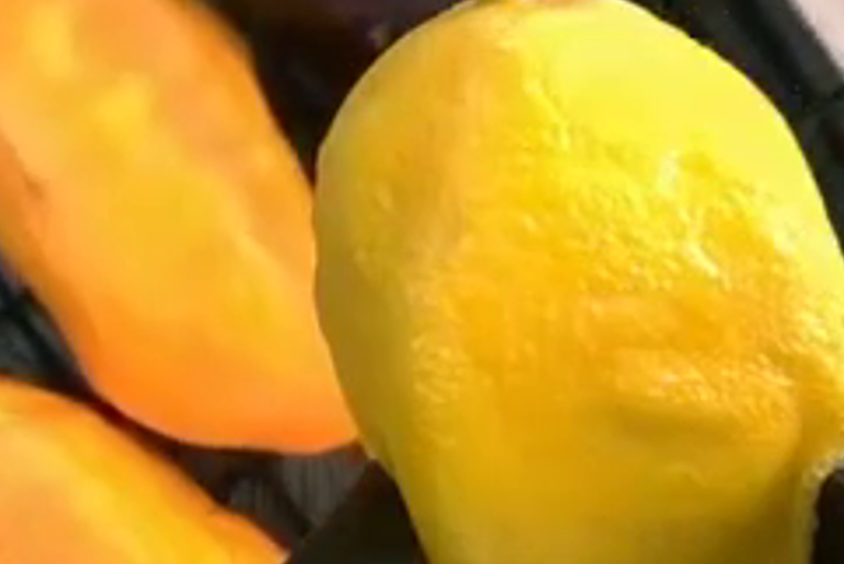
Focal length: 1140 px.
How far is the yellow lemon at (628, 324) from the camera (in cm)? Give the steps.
Physical size ≈ 4.0 cm
Edge pixels: (359, 424), (838, 246)
Size in pixels = √((838 − 359)² + (424 − 246)²) = 511 px
Depth = focal length × physical size / size in pixels = 1140 × 4.0 / 511 = 8.9 cm
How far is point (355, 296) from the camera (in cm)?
9.0
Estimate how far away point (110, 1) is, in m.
0.194
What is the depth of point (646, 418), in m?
0.085
